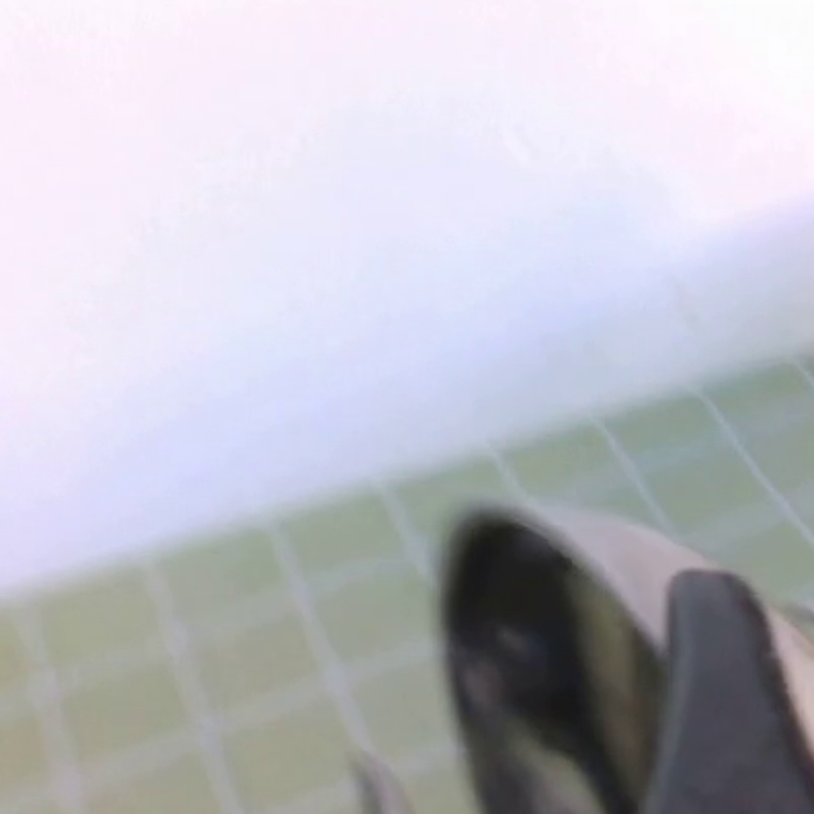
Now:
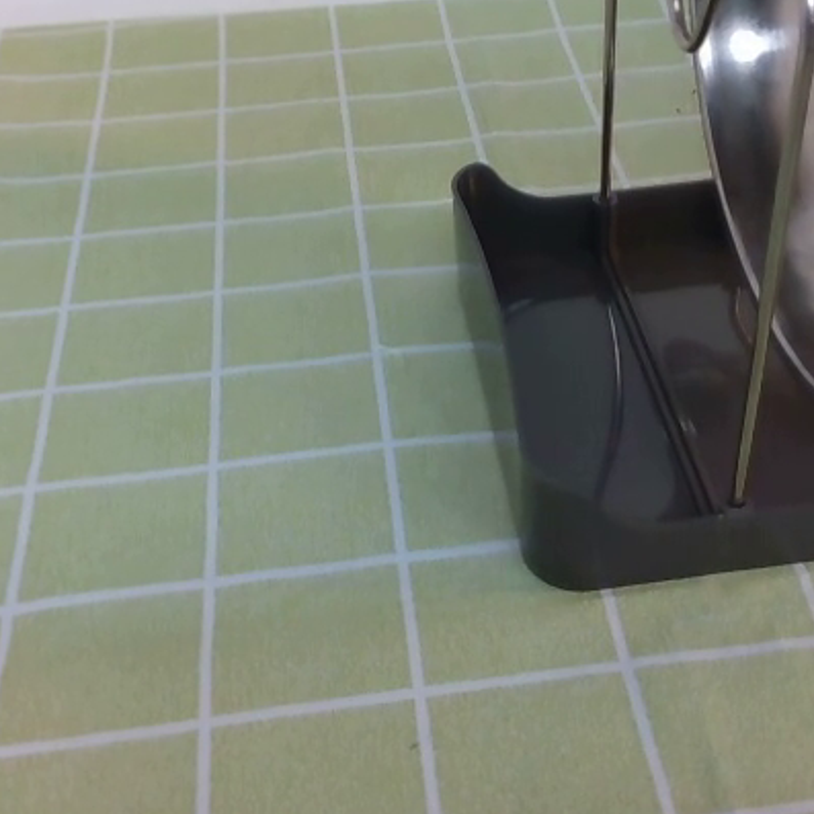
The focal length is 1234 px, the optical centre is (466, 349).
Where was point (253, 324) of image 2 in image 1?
out of view
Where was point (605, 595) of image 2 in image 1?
out of view
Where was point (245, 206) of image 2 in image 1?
out of view
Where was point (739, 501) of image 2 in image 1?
out of view
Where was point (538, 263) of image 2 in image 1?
out of view
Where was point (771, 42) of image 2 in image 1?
out of view
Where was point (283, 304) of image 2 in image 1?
out of view
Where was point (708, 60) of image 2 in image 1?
out of view
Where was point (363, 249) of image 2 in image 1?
out of view
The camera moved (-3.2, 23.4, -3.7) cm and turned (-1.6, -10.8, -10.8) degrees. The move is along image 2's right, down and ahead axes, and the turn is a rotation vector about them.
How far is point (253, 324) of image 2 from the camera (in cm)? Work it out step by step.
Match in image 1: out of view, so can't triangulate
Depth ≈ 40.6 cm
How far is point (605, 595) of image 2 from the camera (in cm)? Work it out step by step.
Match in image 1: out of view, so can't triangulate
Depth ≈ 31.7 cm
